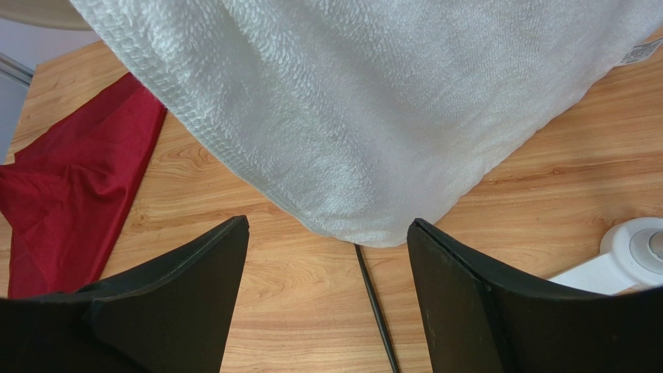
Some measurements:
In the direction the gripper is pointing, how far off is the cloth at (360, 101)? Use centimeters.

4.2

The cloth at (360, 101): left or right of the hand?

right

